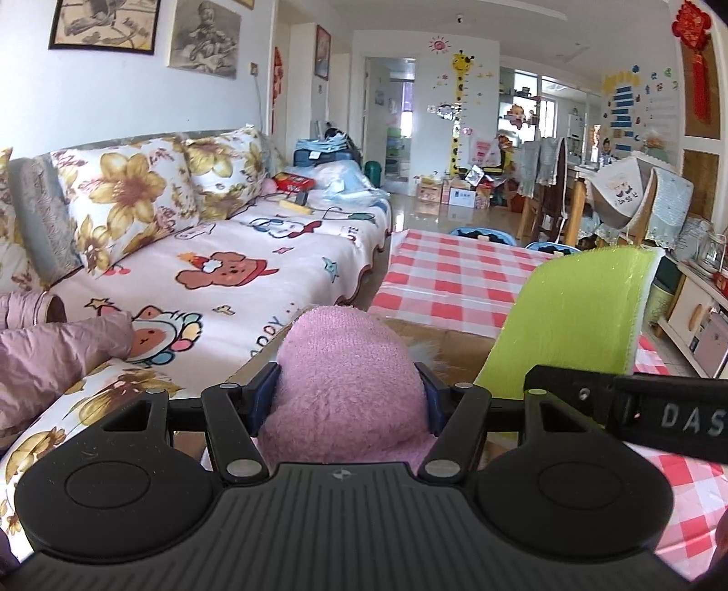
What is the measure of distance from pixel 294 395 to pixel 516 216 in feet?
13.94

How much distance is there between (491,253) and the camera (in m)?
0.86

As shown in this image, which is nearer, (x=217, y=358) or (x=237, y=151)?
(x=217, y=358)

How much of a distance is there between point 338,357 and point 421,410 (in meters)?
0.04

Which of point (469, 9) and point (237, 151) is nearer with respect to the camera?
point (237, 151)

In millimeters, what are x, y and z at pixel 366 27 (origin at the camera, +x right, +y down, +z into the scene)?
(263, -3270, 3321)

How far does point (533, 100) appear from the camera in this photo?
12.594 ft

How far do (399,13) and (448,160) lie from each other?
1.95m

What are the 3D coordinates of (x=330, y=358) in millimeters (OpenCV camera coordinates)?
(-6, 26, 125)

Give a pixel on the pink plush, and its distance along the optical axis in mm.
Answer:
(346,363), 121 mm

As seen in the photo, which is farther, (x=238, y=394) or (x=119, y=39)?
(x=119, y=39)

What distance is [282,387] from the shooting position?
121 millimetres

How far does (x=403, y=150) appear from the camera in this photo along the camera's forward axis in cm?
487.3

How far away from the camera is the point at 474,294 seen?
624 millimetres

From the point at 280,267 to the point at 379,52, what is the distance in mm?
4005

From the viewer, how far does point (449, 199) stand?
3.93 m

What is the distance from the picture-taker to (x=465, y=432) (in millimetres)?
72

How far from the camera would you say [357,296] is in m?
1.24
